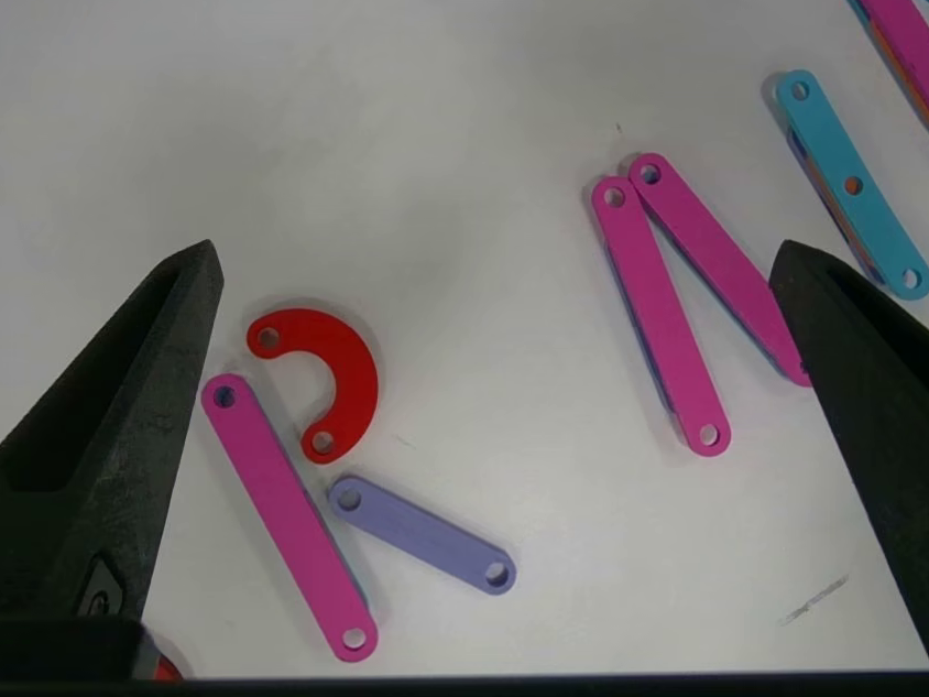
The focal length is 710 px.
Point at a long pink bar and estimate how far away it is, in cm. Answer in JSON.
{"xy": [274, 489], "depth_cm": 29.4}
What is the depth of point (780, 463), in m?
0.322
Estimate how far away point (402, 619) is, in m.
0.304
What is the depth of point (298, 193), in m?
0.315
